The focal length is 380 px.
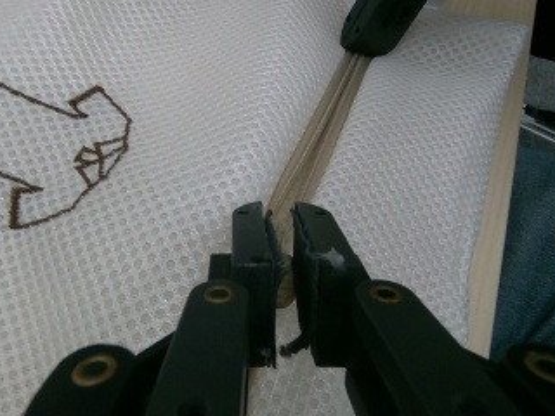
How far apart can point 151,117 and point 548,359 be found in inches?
5.56

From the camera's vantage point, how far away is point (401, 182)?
0.139 metres

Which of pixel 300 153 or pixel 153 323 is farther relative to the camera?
pixel 300 153

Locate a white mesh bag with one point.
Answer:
(143, 174)

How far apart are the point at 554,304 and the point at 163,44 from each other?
0.852 ft

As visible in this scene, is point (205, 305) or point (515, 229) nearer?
point (205, 305)

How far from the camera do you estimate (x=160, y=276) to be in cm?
10.1

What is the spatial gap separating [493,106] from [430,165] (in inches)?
2.08

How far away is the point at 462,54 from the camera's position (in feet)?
0.594

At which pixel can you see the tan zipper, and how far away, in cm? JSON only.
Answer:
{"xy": [323, 130], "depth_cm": 15.1}

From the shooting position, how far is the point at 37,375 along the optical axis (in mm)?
88

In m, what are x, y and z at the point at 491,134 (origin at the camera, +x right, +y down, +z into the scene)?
(0.090, -0.031, 0.165)

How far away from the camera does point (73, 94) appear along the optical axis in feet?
0.452

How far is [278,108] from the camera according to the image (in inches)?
5.81

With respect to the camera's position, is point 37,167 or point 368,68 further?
point 368,68

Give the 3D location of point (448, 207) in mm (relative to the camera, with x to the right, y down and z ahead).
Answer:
(61, 0, 140)

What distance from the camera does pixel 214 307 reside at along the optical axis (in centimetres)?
6.3

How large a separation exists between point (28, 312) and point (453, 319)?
4.92 inches

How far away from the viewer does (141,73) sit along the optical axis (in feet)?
0.518
